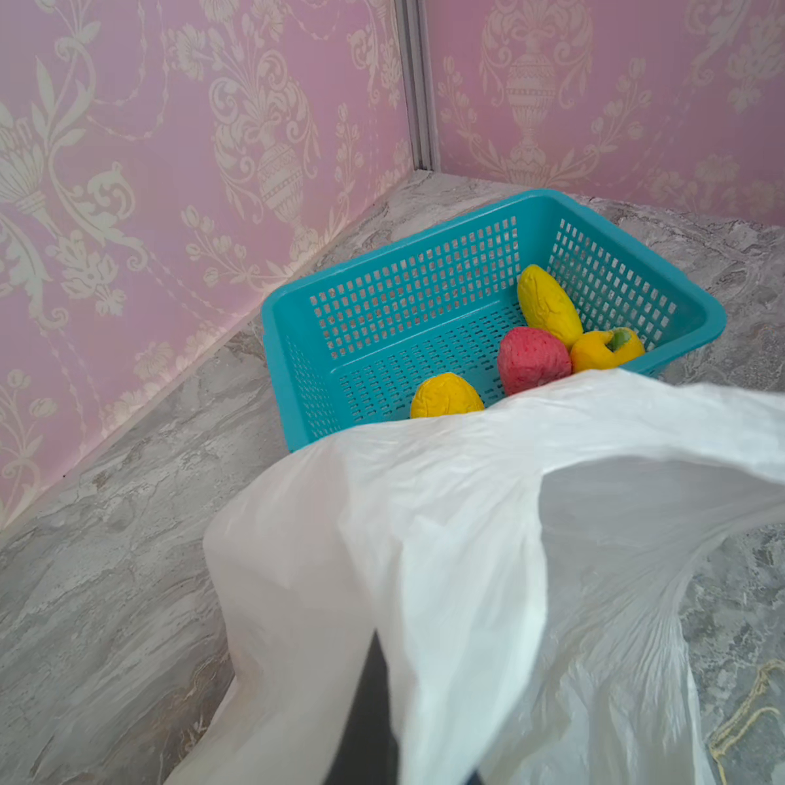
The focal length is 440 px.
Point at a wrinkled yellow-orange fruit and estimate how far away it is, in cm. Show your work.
Position in the image: (445, 394)
Edges: (414, 397), (476, 390)
Span in the image = √((476 - 414)² + (397 - 390)²) = 62 px
Actual span ≈ 5.6 cm
Distance = focal length × actual span / span in the image = 440 × 5.6 / 62 = 39.7 cm
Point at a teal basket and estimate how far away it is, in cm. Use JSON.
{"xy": [405, 314], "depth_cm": 52.1}
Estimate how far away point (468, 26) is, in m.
0.680
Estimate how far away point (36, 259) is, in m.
0.431
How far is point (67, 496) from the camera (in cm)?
47.7
